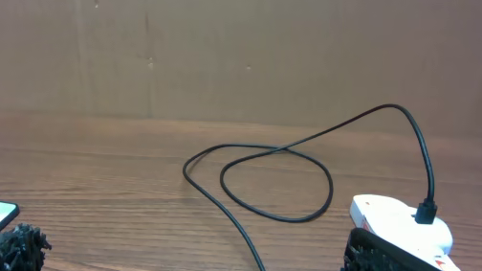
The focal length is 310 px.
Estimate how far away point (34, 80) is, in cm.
65.8
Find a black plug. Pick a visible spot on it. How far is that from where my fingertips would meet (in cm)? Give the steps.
Where the fingertips would meet: at (195, 243), depth ≈ 9.5 cm
Black plug: at (427, 208), depth ≈ 27.7 cm
Ahead = object depth − fingertip depth = 27.7 − 9.5 = 18.2 cm
Right of the fingertips ≈ 20.8 cm
Down from the fingertips ≈ 3.6 cm
Distance = √(ahead² + right² + down²) = √(18.2² + 20.8² + 3.6²) = 27.9 cm
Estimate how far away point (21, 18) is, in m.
0.61
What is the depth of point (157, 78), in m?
0.62
